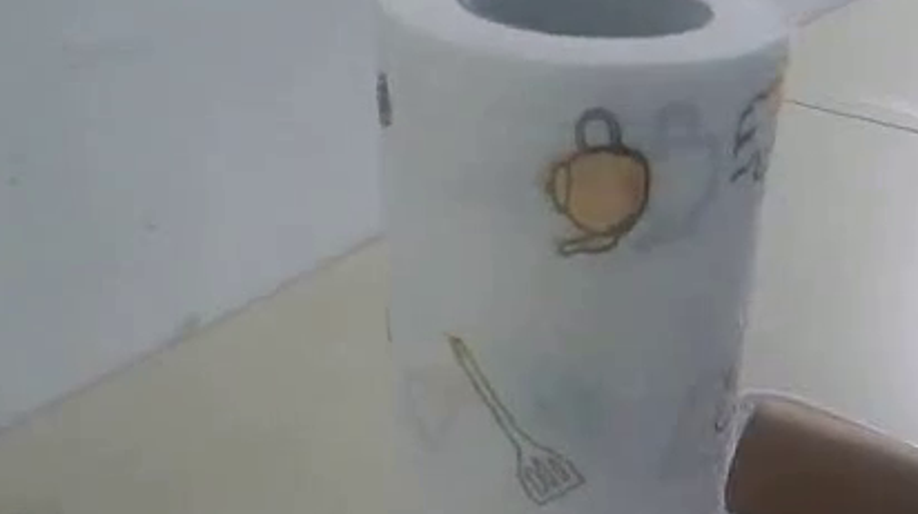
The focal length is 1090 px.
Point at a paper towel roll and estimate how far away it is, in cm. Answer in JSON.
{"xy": [571, 426], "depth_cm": 21.3}
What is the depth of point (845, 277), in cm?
66.4
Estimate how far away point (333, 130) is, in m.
0.593
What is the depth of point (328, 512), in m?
0.448
